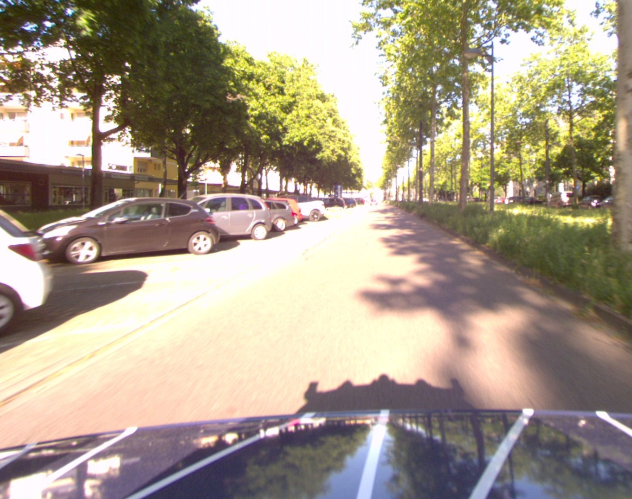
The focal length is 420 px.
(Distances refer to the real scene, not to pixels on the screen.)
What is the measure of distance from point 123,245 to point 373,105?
24.8 metres

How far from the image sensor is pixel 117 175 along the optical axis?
41403 millimetres

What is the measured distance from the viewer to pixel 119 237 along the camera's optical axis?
415 inches

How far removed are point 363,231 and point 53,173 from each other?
2565 cm

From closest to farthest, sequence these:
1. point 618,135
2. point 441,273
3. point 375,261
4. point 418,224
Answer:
point 618,135, point 441,273, point 375,261, point 418,224

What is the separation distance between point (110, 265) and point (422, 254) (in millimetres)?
7629

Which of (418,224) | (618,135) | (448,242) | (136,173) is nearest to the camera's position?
(618,135)

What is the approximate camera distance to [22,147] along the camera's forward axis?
5158cm

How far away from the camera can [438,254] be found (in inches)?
443

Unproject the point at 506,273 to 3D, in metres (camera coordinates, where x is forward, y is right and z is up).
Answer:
(8.20, 3.93, -0.51)

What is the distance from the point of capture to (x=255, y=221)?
1500 cm

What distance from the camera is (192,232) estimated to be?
1144 cm

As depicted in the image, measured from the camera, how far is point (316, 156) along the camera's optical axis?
45822 millimetres

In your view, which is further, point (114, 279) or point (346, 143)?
point (346, 143)

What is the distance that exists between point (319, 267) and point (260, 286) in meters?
2.13

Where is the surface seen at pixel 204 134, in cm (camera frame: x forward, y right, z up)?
(2104, -516, 561)

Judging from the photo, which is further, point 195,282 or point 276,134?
point 276,134

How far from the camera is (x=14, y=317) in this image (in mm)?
5319

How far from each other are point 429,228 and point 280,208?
7014 millimetres

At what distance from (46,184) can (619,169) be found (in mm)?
39399

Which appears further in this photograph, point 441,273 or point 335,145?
point 335,145

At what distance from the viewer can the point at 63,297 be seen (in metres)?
7.88

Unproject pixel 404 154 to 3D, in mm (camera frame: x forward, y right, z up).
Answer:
(65971, 14775, 15359)
